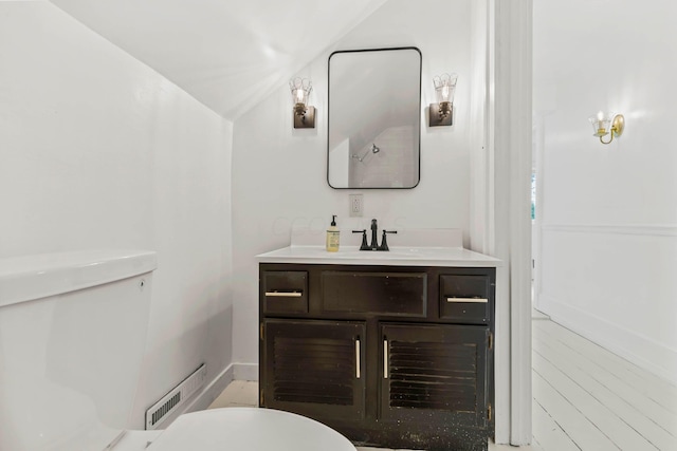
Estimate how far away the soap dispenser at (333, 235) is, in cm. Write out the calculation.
Endpoints: (333, 215), (332, 252)
Real size ≈ 19.4 cm
Apparent size = √((333 - 332)² + (252 - 215)²) = 37 px
Focal length ≈ 340 px
Distance = focal length · real size / apparent size = 340 · 19.4 / 37 = 178.3 cm
